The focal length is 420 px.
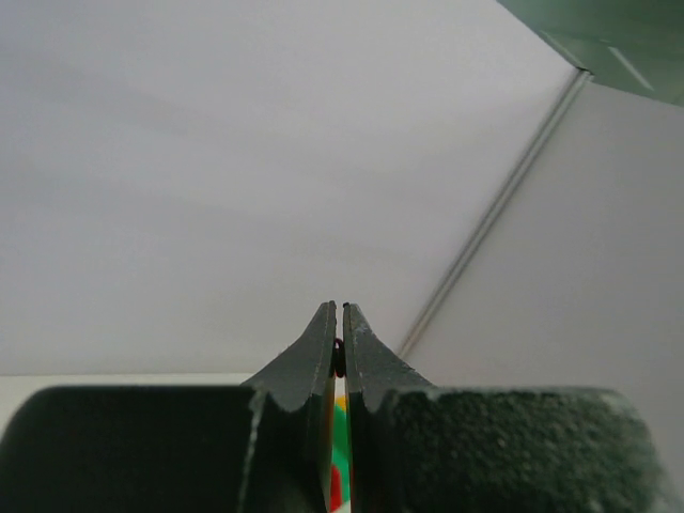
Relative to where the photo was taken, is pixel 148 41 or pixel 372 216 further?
pixel 372 216

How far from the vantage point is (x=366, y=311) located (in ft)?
3.53

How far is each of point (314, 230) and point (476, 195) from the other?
416 mm

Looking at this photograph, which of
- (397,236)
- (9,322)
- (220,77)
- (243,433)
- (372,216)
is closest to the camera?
(243,433)

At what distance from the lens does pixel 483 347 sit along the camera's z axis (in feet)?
3.40

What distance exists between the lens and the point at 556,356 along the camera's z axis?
890 mm

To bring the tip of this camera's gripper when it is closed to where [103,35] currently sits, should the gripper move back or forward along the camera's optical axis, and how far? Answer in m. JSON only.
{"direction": "forward", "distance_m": 0.363}

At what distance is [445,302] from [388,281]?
206 millimetres

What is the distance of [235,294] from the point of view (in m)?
0.85

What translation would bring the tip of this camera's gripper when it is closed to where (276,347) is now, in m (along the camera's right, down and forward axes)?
(-0.162, 0.185, 0.856)

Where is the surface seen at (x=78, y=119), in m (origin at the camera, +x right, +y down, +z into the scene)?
(-0.355, -0.192, 0.553)

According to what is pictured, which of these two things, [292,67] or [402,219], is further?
[402,219]

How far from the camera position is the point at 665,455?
720mm

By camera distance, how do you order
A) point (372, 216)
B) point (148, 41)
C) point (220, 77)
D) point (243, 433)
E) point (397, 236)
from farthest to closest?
point (397, 236) → point (372, 216) → point (220, 77) → point (148, 41) → point (243, 433)

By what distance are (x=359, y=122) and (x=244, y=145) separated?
210mm

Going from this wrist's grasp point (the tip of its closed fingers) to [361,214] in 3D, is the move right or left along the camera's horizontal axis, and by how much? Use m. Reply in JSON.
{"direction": "right", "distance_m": 0.037}

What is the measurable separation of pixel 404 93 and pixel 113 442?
798 mm

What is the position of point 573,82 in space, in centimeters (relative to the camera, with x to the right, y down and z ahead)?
(50.7, -40.0, 91.9)

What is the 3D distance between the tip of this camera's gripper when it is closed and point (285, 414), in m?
0.11

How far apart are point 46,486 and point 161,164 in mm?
681

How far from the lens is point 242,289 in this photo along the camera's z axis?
0.85m

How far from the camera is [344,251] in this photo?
0.92 m

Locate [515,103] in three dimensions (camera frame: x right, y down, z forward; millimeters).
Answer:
(364, -340, 886)

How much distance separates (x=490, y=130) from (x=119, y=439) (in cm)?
97.6

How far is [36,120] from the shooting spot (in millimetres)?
534

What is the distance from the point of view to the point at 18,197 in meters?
0.58

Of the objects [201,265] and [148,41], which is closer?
[148,41]
